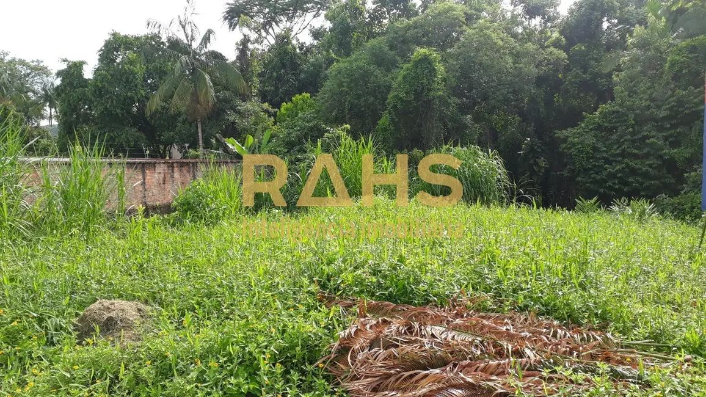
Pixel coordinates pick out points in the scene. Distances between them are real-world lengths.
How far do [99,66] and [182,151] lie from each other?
192 inches

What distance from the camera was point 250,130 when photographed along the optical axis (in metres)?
17.5

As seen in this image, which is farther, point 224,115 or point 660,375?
point 224,115

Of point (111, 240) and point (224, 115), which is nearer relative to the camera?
point (111, 240)

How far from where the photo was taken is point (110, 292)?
10.9 ft

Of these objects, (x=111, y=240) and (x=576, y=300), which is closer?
(x=576, y=300)

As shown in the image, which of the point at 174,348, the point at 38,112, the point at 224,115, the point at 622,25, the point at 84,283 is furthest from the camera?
the point at 38,112

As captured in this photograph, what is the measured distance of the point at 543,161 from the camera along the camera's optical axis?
13383mm

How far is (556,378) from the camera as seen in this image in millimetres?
2006

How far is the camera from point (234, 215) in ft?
20.5

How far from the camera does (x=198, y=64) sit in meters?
17.6

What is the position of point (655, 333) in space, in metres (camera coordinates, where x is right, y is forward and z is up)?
(1.62, 2.55, -0.72)

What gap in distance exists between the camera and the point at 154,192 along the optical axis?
8.20 m

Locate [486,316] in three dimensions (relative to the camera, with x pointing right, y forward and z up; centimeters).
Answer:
(74, 265, -65)

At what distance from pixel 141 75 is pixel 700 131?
722 inches

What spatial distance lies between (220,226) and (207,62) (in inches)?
556

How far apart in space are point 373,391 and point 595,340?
1.21 m

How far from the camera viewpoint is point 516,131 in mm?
13305

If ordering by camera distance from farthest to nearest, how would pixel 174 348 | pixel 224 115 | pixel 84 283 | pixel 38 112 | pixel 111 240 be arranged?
pixel 38 112 > pixel 224 115 > pixel 111 240 > pixel 84 283 > pixel 174 348

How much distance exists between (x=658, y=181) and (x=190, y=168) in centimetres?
1063

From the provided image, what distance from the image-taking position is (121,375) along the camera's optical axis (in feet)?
7.49

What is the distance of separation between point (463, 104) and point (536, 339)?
36.3 feet

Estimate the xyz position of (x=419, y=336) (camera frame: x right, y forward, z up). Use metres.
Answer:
(0.33, 2.33, -0.68)
